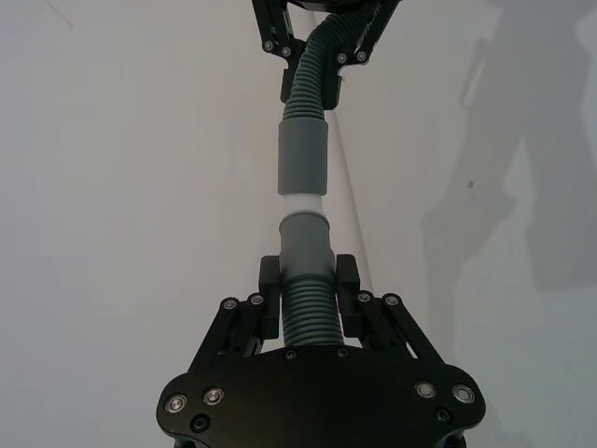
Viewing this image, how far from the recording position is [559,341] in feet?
0.790

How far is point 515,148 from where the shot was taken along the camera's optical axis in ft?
0.958

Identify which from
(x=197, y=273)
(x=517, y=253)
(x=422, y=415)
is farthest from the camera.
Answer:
(x=197, y=273)

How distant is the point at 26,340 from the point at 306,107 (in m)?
0.428

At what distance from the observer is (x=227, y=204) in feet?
1.481

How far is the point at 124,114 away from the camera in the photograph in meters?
0.472

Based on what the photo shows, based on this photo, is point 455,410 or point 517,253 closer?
point 455,410

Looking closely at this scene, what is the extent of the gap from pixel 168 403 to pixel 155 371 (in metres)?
0.332

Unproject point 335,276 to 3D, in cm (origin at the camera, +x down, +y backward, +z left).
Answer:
(2.6, -16.4, -1.6)

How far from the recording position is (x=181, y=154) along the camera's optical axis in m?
0.465

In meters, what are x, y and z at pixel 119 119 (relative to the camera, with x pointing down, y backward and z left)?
(-0.127, -0.470, 0.232)

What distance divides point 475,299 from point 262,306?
219 mm

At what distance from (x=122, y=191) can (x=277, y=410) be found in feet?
1.367

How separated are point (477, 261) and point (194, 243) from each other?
0.299 metres

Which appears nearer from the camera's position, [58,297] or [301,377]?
[301,377]

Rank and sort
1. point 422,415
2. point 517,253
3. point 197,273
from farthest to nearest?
point 197,273
point 517,253
point 422,415

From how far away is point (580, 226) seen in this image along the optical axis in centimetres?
24.2

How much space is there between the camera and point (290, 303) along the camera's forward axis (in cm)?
15.6

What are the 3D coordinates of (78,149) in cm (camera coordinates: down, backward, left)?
(-8.7, -46.1, 28.0)

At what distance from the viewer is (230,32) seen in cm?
49.9

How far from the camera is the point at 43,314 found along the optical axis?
0.416 m

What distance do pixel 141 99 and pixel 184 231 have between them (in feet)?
0.623
